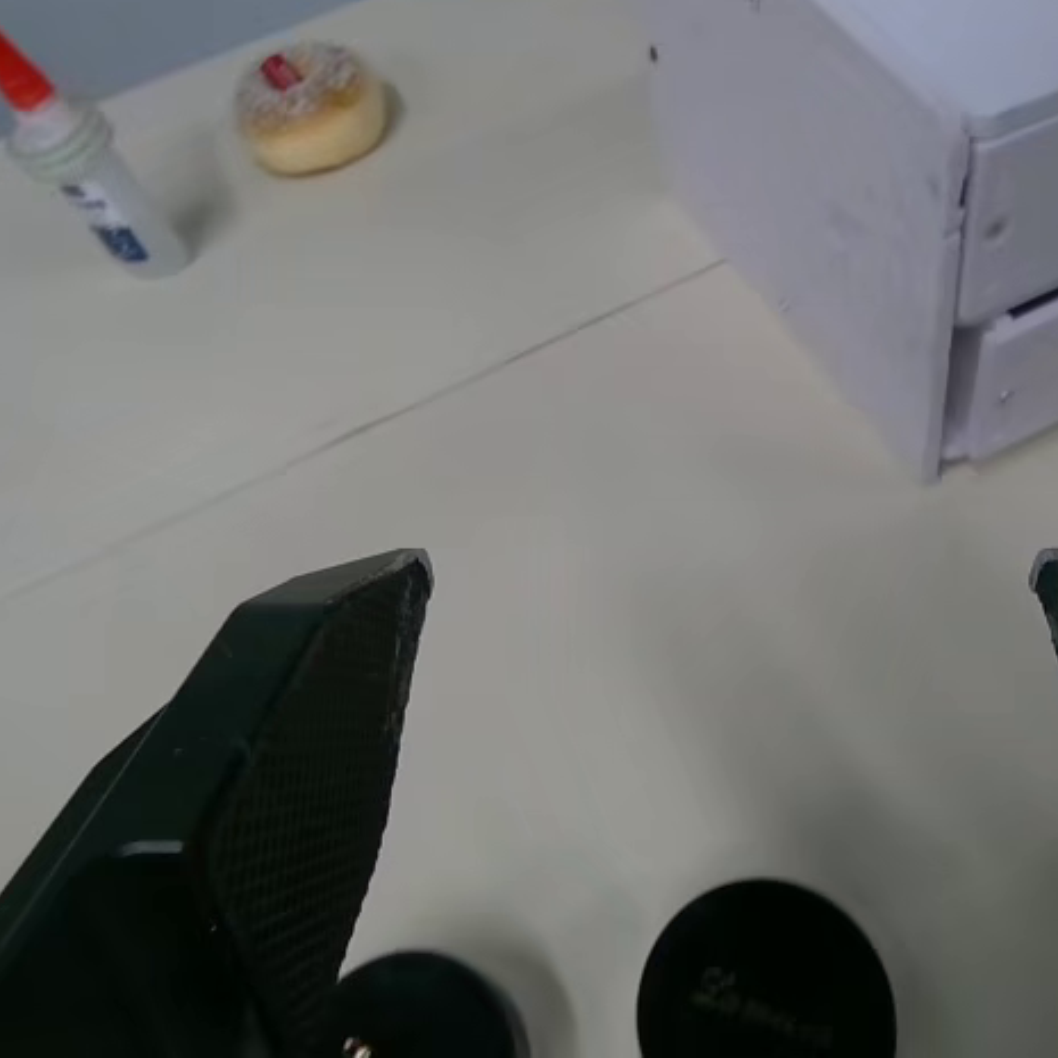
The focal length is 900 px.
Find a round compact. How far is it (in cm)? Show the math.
Pixel: (758, 972)
Endpoints: (645, 969), (881, 969)
Span in the image = 881 - 645 = 236 px
Actual span ≈ 4.9 cm
Depth = focal length × actual span / span in the image = 900 × 4.9 / 236 = 18.7 cm
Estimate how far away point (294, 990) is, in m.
0.068
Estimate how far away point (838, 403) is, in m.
0.302
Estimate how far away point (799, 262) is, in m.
0.284
